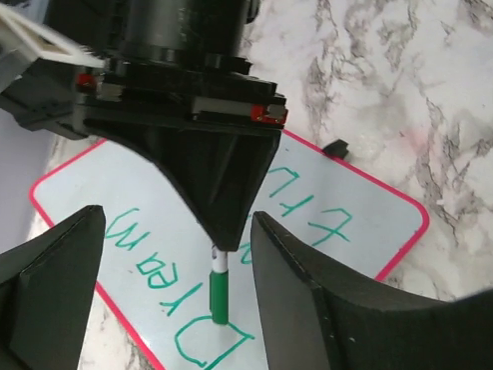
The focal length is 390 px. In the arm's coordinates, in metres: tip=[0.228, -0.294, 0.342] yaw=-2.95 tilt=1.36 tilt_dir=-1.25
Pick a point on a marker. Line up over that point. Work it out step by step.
Marker: at (219, 278)
Going straight down, the gripper lands at: (356, 306)
Gap right in the picture ≈ -0.039 m
Gap up in the picture ≈ -0.001 m
Picture right, in the arm's axes = (cos(yaw), sin(yaw)) = (cos(-2.95), sin(-2.95)) = (-0.982, -0.190)
Picture up, in the arm's axes = (-sin(yaw), cos(yaw)) = (0.190, -0.982)
Move = gap right × picture right + gap up × picture up = -0.039 × (-0.982, -0.190) + (-0.001) × (0.190, -0.982) = (0.038, 0.008) m
New position = tip + move = (0.228, -0.294) + (0.038, 0.008) = (0.266, -0.286) m
Distance to move = √(0.038² + 0.008²) = 0.039 m
Lined up to begin with (within 0.02 m)? 0.039 ≥ 0.02, so no
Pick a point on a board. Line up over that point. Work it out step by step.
Board: at (336, 208)
Going straight down, the gripper lands at: (356, 306)
Gap right in the picture ≈ 0.009 m (measured in the arm's xy plane; from this camera angle, the point appears left of the landing spot)
Gap up in the picture ≈ 0.086 m
Picture right, in the arm's axes = (cos(yaw), sin(yaw)) = (cos(-2.95), sin(-2.95)) = (-0.982, -0.190)
Picture up, in the arm's axes = (-sin(yaw), cos(yaw)) = (0.190, -0.982)
Move = gap right × picture right + gap up × picture up = 0.009 × (-0.982, -0.190) + 0.086 × (0.190, -0.982) = (0.008, -0.086) m
New position = tip + move = (0.228, -0.294) + (0.008, -0.086) = (0.236, -0.380) m
Distance to move = √(0.008² + (-0.086)²) = 0.086 m
Lined up to begin with (within 0.02 m)? 0.086 ≥ 0.02, so no
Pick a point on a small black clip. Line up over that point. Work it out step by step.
Small black clip: at (338, 148)
Going straight down, the gripper lands at: (356, 306)
Gap right in the picture ≈ 0.018 m (measured in the arm's xy plane; from this camera angle, the point appears left of the landing spot)
Gap up in the picture ≈ 0.161 m
Picture right, in the arm's axes = (cos(yaw), sin(yaw)) = (cos(-2.95), sin(-2.95)) = (-0.982, -0.190)
Picture up, in the arm's axes = (-sin(yaw), cos(yaw)) = (0.190, -0.982)
Move = gap right × picture right + gap up × picture up = 0.018 × (-0.982, -0.190) + 0.161 × (0.190, -0.982) = (0.013, -0.162) m
New position = tip + move = (0.228, -0.294) + (0.013, -0.162) = (0.241, -0.456) m
Distance to move = √(0.013² + (-0.162)²) = 0.163 m
Lined up to begin with (within 0.02 m)? 0.163 ≥ 0.02, so no
